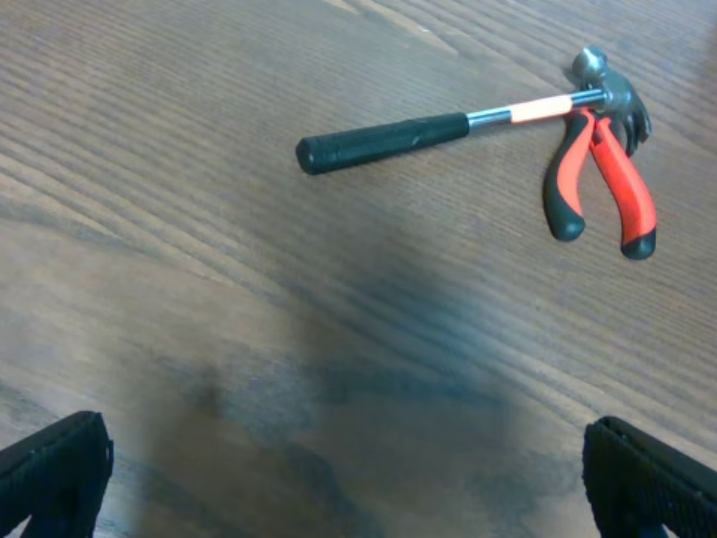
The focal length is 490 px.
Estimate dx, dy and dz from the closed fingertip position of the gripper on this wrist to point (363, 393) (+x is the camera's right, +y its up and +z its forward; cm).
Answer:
(0.5, -1.2, 8.4)

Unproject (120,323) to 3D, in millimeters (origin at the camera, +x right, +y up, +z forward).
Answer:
(-87, -20, 175)

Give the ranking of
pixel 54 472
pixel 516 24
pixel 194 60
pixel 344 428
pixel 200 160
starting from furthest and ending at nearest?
pixel 516 24, pixel 194 60, pixel 200 160, pixel 344 428, pixel 54 472

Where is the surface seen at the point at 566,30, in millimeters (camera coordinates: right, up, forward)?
(130, 148, 303)

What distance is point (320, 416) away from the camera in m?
0.17

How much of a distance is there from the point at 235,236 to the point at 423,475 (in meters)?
0.12

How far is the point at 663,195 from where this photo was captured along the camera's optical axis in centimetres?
25.4

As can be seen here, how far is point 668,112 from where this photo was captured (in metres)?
0.28

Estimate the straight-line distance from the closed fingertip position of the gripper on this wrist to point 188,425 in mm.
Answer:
90

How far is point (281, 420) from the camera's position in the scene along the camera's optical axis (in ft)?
0.56

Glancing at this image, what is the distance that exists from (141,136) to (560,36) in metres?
0.25

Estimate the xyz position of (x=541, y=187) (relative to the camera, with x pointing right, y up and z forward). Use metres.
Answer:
(0.090, 0.040, 0.240)

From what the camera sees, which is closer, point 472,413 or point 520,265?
point 472,413

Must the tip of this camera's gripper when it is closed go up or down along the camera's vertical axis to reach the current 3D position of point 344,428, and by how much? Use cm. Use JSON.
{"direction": "down", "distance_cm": 2.3}

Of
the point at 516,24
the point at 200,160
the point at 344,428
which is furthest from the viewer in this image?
the point at 516,24

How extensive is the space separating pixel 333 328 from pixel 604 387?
0.11 metres

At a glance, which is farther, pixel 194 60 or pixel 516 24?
pixel 516 24

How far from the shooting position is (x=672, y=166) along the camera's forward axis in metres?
0.27

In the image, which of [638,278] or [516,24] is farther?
[516,24]

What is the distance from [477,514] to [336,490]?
0.05 meters

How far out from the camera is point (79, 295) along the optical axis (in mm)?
176

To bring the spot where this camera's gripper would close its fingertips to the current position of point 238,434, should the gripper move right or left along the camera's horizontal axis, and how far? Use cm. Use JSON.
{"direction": "left", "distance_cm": 3.9}

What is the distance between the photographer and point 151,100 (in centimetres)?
22.1

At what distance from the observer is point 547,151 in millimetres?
252

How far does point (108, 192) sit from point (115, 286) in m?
0.04

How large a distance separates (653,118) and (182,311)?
0.904 ft

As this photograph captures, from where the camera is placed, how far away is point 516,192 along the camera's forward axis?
236 mm
